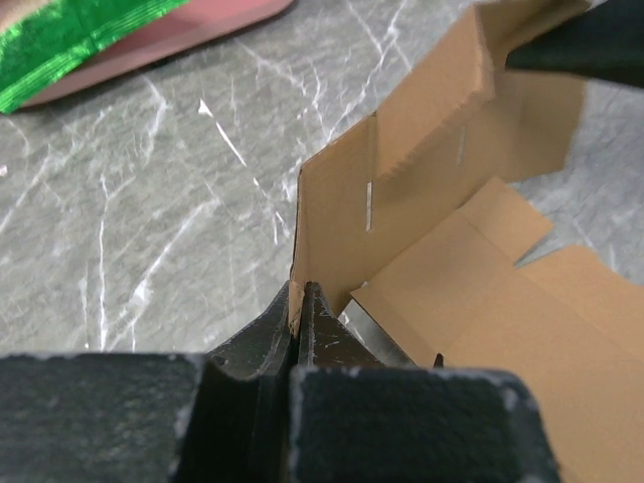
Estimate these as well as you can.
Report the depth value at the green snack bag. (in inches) It's 12.4 inches away.
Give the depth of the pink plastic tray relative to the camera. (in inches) Its depth is about 15.7 inches.
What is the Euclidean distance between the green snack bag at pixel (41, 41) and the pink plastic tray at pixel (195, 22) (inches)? Best guess: 5.6 inches.
